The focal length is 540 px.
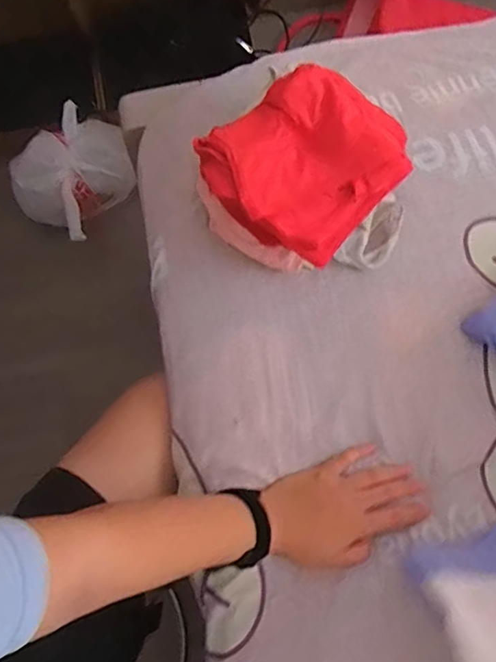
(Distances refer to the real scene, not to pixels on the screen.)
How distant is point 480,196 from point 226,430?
39.5 centimetres

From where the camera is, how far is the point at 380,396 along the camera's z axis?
0.57m

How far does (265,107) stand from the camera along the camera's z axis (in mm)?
542

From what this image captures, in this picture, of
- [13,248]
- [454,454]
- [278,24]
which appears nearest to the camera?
[454,454]

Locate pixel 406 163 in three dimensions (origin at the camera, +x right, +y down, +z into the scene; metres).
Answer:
(0.157, -0.167, 0.539)

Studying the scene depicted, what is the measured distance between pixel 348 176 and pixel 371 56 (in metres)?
0.25

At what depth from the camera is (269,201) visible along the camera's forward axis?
510mm

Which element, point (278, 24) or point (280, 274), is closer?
point (280, 274)

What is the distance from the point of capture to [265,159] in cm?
51.0

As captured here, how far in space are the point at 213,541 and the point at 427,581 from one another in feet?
0.60

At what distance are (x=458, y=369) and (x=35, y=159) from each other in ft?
2.94

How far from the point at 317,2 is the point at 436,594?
1.29 m

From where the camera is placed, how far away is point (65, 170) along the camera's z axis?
3.444 feet

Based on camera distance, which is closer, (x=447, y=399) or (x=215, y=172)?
(x=215, y=172)

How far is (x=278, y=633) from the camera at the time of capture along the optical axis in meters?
0.51

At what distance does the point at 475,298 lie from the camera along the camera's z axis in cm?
59.6

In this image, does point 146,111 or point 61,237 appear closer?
point 146,111

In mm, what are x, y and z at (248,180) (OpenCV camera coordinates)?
(0, -141, 500)

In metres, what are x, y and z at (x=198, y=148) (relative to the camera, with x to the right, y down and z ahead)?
(-0.048, -0.176, 0.513)

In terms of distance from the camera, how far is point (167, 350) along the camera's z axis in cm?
59.3

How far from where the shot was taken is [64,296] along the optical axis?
118.6 cm

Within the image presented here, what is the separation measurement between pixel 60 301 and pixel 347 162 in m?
0.85

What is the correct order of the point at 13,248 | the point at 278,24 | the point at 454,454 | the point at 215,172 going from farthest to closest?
the point at 278,24 → the point at 13,248 → the point at 454,454 → the point at 215,172
